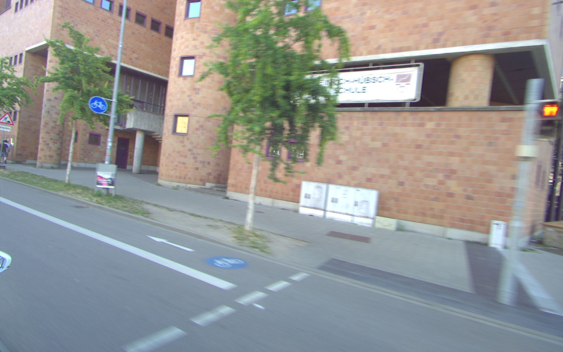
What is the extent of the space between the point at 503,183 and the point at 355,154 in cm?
508

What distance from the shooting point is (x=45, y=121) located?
20.4 m

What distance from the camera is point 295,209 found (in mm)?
13195

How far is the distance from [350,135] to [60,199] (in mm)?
11140

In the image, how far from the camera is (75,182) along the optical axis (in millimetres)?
15167

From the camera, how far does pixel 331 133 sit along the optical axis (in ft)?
19.2

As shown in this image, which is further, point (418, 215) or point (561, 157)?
point (561, 157)

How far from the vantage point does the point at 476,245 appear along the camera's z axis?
9521 millimetres

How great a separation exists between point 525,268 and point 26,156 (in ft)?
102

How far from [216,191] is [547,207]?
18.4 m

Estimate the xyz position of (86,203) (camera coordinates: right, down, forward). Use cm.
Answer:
(-650, 63, 959)

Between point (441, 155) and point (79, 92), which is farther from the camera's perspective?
point (79, 92)

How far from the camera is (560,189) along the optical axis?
51.6 ft

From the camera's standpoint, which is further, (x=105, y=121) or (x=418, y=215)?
(x=105, y=121)

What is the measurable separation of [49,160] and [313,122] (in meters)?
21.9

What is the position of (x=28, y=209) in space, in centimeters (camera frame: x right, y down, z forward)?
(-678, 65, 772)

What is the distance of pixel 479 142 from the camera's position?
9.94 m

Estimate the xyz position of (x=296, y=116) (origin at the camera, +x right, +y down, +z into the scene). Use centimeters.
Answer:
(35, -167, 740)

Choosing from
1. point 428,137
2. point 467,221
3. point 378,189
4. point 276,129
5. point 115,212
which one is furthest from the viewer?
point 378,189

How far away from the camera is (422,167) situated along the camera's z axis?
35.2 feet

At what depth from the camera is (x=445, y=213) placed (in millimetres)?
10331

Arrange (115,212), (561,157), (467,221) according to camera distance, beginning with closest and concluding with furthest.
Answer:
1. (115,212)
2. (467,221)
3. (561,157)

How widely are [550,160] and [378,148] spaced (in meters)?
9.76
